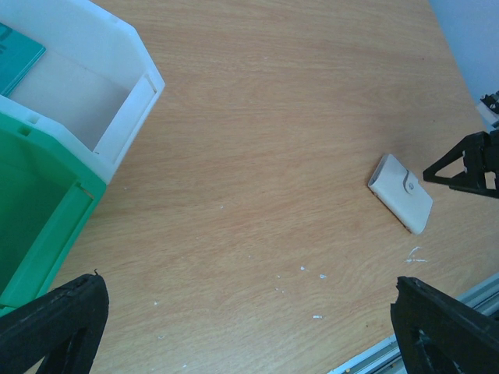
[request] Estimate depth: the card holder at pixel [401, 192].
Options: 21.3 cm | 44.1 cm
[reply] 44.1 cm
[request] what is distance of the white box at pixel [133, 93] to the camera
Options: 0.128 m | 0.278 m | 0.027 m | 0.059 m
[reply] 0.278 m
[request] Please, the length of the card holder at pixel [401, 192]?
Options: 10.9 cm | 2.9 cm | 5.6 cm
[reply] 10.9 cm
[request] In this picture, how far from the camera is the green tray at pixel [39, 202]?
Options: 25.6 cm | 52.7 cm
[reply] 25.6 cm
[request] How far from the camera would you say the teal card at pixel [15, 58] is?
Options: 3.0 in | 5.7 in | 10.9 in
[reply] 10.9 in
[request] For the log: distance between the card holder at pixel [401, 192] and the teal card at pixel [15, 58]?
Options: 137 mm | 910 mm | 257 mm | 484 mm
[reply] 484 mm
